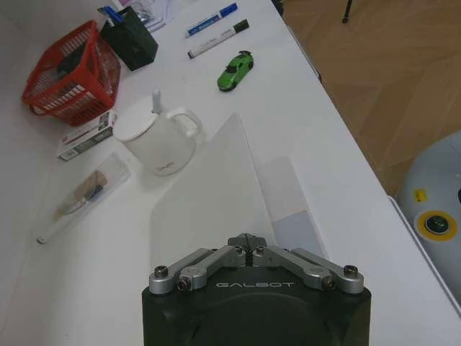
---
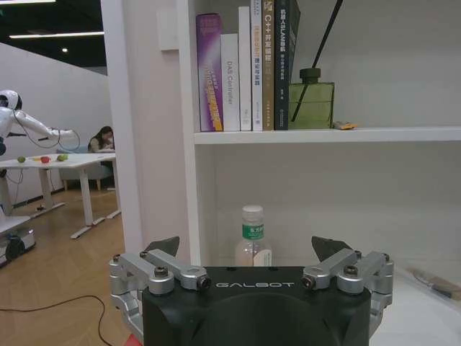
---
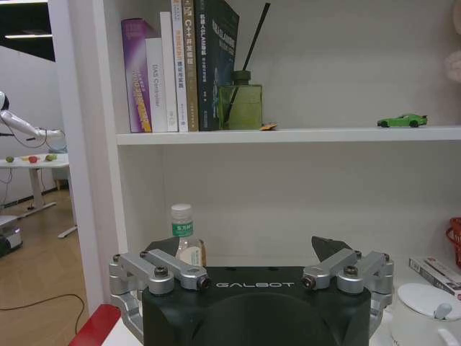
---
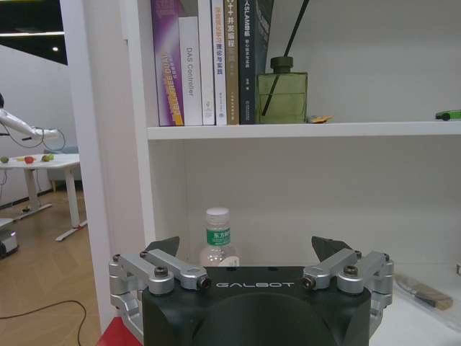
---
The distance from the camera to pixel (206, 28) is 436 mm.
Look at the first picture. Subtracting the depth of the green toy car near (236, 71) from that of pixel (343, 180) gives -166 mm.
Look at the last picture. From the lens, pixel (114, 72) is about 649 mm away.
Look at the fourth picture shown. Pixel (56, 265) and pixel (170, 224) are 2229 mm apart.
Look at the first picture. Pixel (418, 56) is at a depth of 1396 mm.
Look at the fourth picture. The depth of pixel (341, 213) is 670 mm.
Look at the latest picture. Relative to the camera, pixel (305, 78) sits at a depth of 494 mm.
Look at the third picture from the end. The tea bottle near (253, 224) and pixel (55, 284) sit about 2093 mm from each other.
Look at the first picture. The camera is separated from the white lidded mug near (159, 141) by 399 mm.
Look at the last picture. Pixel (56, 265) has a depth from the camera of 2250 mm.
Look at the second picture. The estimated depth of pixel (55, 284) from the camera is 2016 mm.
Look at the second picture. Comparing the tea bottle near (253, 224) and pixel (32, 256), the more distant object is pixel (32, 256).
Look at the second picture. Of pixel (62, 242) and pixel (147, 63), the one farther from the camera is pixel (62, 242).
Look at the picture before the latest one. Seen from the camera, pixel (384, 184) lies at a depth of 705 mm.
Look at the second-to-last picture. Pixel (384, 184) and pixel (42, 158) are 3407 mm apart.
